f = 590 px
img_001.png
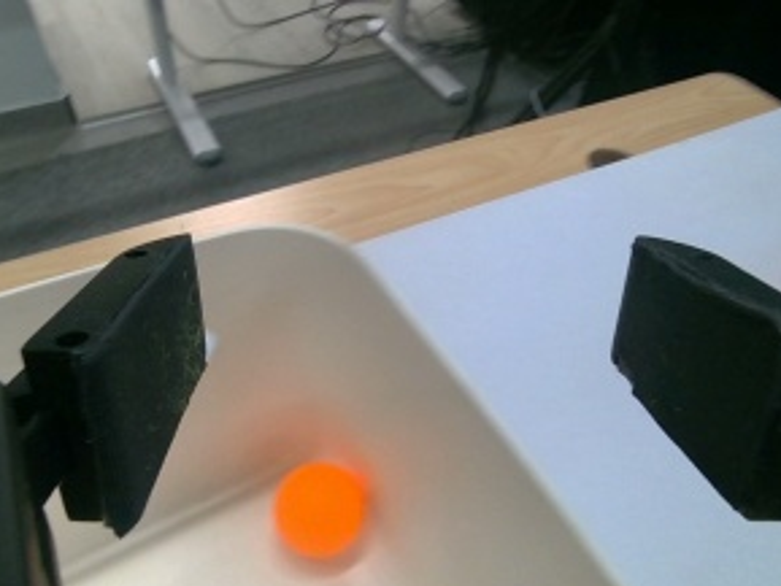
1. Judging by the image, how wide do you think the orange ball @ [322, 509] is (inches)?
1.6
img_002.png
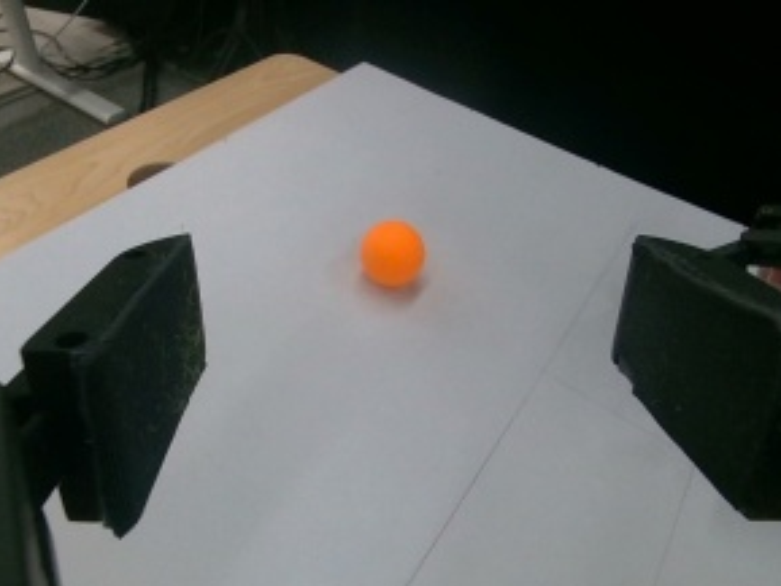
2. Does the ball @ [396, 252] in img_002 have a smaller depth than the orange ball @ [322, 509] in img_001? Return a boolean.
False
